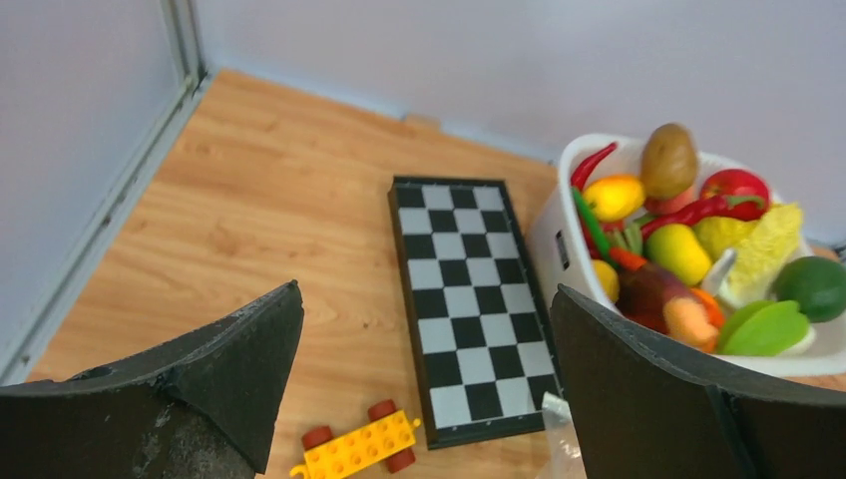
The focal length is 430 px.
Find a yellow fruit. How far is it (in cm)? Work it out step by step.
Location: (612, 195)
Edge pixels: (603, 177), (628, 215)
Size in pixels = sqrt((628 - 603)**2 + (215 - 177)**2) = 45 px
Physical size ~ 5.1 cm
Distance = focal length * physical size / size in pixels = 430 * 5.1 / 45 = 48.7 cm
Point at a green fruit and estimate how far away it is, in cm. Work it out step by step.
Location: (809, 283)
Edge pixels: (809, 256), (809, 317)
Size in pixels = 317 - 256 = 61 px
Physical size ~ 6.9 cm
Distance = focal length * physical size / size in pixels = 430 * 6.9 / 61 = 48.6 cm
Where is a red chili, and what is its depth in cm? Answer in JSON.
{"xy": [717, 205], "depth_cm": 50.5}
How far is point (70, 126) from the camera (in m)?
0.408
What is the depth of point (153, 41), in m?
0.512
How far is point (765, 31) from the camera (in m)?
0.515
